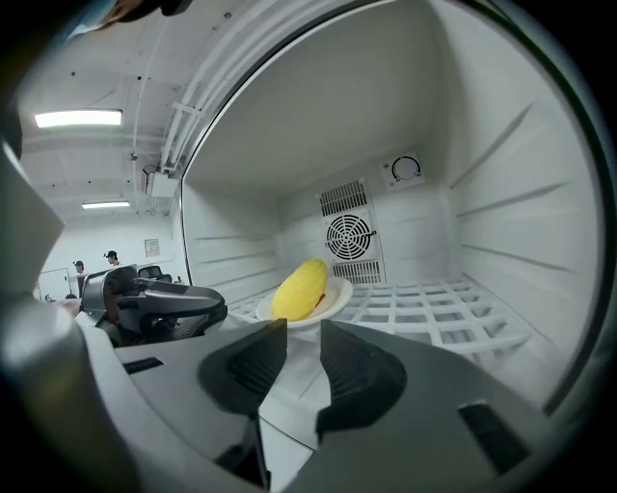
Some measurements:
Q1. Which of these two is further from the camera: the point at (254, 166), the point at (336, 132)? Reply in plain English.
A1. As for the point at (254, 166) and the point at (336, 132), the farther away is the point at (254, 166).

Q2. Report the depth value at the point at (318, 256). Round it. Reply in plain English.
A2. Relative to the camera, the point at (318, 256) sits at a depth of 12 in.

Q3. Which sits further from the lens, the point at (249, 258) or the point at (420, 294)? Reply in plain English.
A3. As for the point at (420, 294) and the point at (249, 258), the farther away is the point at (249, 258).

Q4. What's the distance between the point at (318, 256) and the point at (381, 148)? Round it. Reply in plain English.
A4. Measured point to point, the point at (318, 256) and the point at (381, 148) are 9 in apart.

